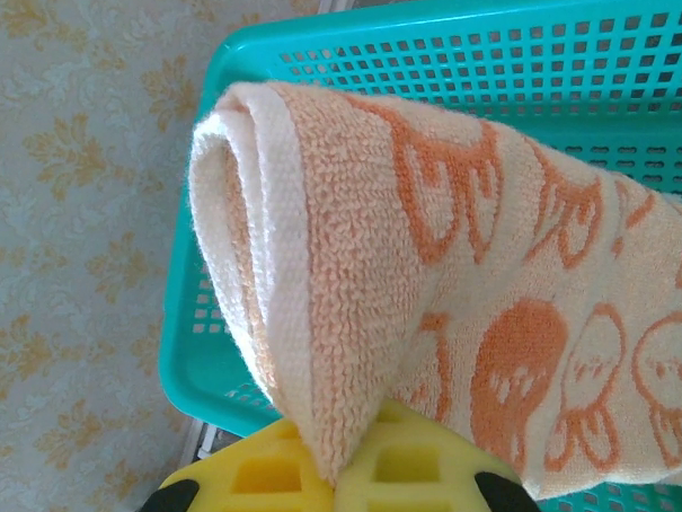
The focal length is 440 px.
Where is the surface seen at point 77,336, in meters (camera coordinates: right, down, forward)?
(-0.200, 0.061, 0.330)

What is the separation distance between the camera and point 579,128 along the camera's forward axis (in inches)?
11.53

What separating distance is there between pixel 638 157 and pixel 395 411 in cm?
28.3

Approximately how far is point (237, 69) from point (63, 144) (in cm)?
12.6

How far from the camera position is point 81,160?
0.974ft

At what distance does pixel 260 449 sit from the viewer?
6.9 centimetres

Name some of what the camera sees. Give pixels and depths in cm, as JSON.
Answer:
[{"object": "cream towel", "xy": [428, 271], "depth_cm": 8.2}, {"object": "teal basket", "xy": [451, 55], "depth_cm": 26.3}]

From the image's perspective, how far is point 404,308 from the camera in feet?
0.249

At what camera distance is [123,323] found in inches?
14.30

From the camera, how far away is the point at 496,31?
0.237m

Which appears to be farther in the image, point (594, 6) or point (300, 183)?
point (594, 6)

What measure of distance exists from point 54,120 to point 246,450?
29.0cm

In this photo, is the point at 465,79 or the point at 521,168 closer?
the point at 521,168

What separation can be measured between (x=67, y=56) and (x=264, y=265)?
28.8 cm

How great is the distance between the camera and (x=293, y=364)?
6.6 centimetres

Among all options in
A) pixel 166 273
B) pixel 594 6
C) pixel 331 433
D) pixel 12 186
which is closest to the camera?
pixel 331 433

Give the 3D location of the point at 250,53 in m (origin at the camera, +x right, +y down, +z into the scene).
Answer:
(-0.062, -0.139, 0.303)

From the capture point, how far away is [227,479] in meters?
0.062
